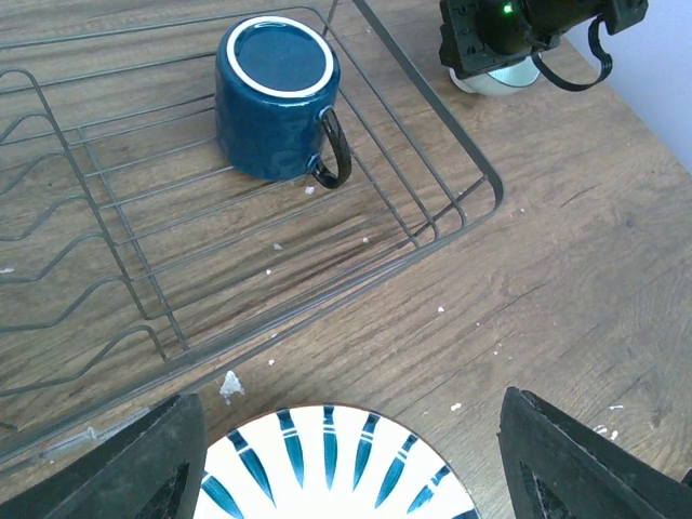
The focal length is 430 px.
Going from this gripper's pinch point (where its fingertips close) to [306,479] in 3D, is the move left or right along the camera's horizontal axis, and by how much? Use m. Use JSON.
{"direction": "left", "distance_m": 0.025}

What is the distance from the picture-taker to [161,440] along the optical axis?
0.247 ft

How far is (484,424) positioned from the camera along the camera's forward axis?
324 mm

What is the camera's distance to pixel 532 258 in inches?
16.03

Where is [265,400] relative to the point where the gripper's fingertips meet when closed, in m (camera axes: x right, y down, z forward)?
(-0.059, 0.059, 0.194)

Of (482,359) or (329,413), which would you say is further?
(482,359)

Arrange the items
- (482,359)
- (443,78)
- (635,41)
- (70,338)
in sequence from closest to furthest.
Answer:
(70,338) < (482,359) < (443,78) < (635,41)

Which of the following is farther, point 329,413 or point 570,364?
point 570,364

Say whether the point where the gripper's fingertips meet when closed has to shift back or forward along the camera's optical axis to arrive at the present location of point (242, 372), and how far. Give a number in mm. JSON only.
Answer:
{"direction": "forward", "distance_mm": 197}

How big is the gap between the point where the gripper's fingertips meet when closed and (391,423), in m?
0.17

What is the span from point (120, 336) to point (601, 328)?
0.41 metres

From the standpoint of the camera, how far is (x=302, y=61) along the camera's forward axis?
0.931 feet

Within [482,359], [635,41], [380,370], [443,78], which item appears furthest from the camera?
[635,41]

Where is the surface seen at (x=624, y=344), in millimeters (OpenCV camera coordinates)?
(257, 76, 394)

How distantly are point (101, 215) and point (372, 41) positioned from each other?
0.34 m

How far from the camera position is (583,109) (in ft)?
1.75

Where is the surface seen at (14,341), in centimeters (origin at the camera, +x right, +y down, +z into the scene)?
(-21.0, 4.9, 26.2)

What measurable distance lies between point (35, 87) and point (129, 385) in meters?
0.24

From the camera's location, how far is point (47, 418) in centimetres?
25.0

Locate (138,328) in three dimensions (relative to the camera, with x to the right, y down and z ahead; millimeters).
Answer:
(-142, 44, 283)

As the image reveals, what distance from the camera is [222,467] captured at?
22.6cm

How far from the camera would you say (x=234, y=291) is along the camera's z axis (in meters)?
0.31

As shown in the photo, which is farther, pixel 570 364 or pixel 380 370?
pixel 570 364

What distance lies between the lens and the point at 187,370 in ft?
0.93

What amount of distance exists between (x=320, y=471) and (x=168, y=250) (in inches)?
7.47

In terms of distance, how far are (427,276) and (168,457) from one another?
0.31 metres

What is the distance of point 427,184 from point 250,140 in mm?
182
